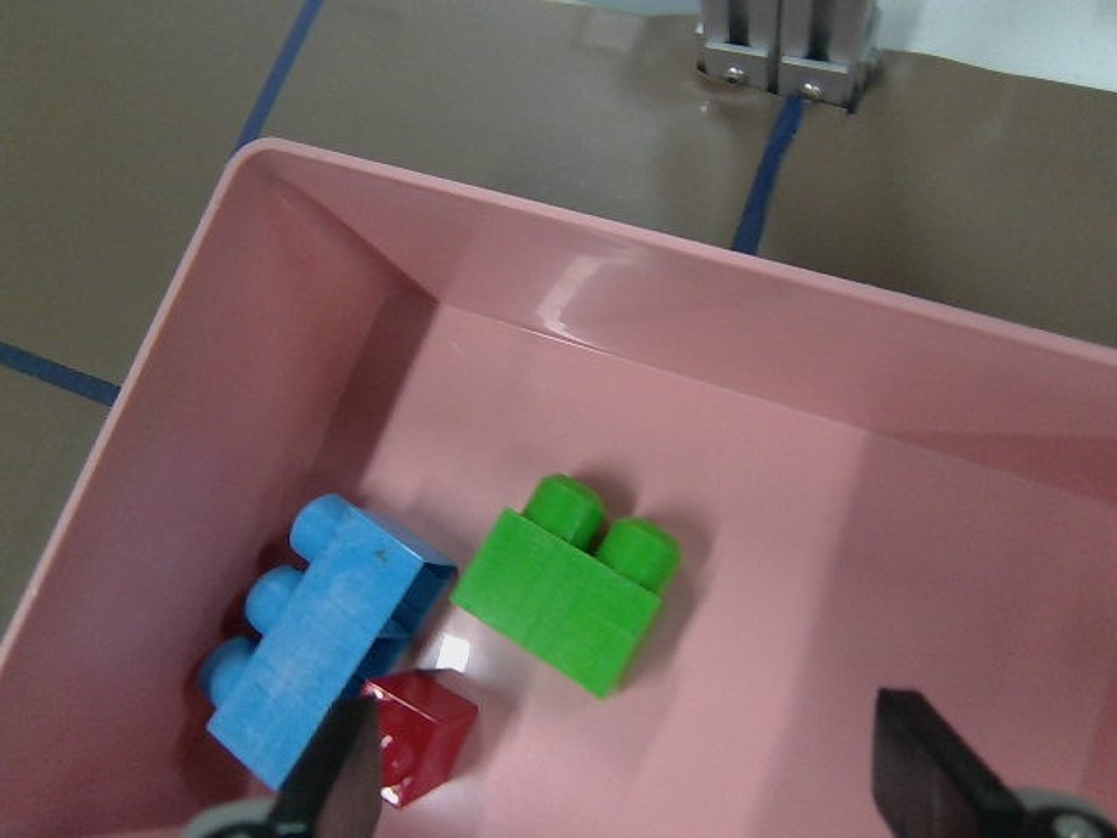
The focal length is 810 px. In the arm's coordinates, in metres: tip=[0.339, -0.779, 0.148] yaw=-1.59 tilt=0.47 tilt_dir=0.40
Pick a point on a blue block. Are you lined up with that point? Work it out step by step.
Blue block: pixel (339, 620)
Where the gripper would land: (679, 699)
Offset right in the picture ≈ -0.117 m
Offset up in the picture ≈ 0.030 m
Picture right, in the arm's axes = (cos(yaw), sin(yaw)) = (cos(-1.59), sin(-1.59)) = (-0.019, -1.000)
Picture up, in the arm's axes = (-sin(yaw), cos(yaw)) = (1.000, -0.019)
Move = offset right · picture right + offset up · picture up = -0.117 · (-0.019, -1.000) + 0.030 · (1.000, -0.019) = (0.032, 0.116) m
Goal = tip + move = (0.339, -0.779) + (0.032, 0.116) = (0.371, -0.663) m
Length of the move = √(0.032² + 0.116²) = 0.120 m
Lined up (within 0.02 m)? 0.120 ≥ 0.02, so no
